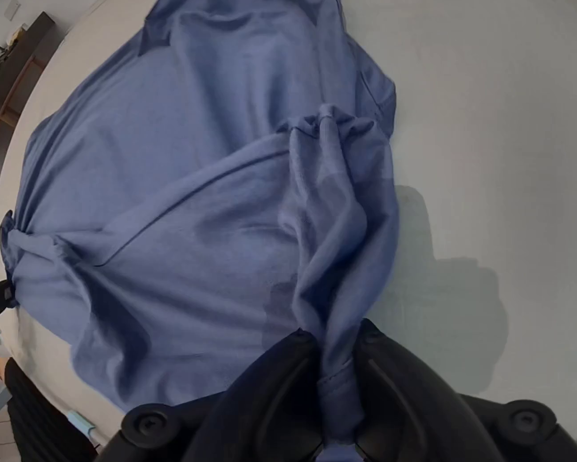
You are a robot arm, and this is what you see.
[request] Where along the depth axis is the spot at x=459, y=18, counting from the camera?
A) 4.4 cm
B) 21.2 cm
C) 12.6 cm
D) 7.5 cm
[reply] C) 12.6 cm
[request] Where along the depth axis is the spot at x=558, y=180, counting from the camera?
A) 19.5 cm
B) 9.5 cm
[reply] B) 9.5 cm
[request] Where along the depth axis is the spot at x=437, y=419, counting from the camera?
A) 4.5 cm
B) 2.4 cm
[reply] A) 4.5 cm
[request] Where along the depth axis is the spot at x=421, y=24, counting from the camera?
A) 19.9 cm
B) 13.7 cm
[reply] B) 13.7 cm
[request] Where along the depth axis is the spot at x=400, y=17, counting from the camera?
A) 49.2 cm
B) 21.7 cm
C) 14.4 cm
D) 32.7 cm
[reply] C) 14.4 cm
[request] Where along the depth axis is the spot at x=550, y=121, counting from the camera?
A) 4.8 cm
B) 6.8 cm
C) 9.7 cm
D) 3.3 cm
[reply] C) 9.7 cm
